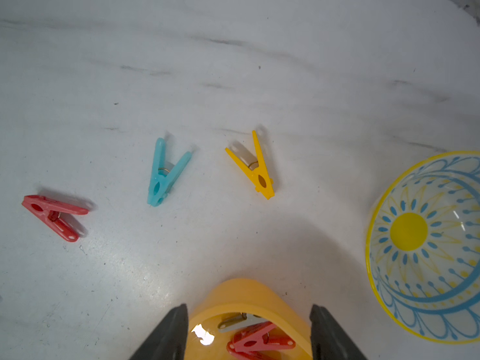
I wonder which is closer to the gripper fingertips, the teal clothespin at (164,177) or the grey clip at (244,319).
The grey clip

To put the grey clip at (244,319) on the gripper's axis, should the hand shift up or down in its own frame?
Down

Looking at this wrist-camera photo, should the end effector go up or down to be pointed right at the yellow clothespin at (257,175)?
Up

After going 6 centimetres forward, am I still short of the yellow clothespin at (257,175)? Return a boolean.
True

